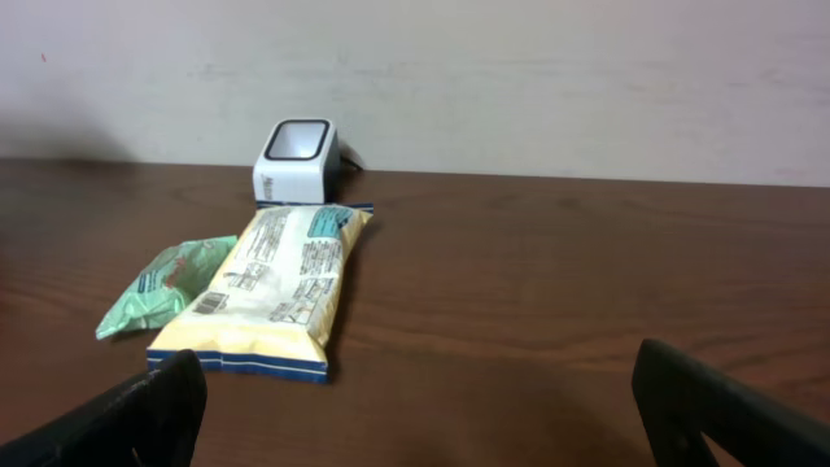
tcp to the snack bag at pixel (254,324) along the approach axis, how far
approx. 6.7 inches
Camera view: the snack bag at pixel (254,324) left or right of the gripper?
left
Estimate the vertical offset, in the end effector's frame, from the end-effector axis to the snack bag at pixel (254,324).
4.4 inches down
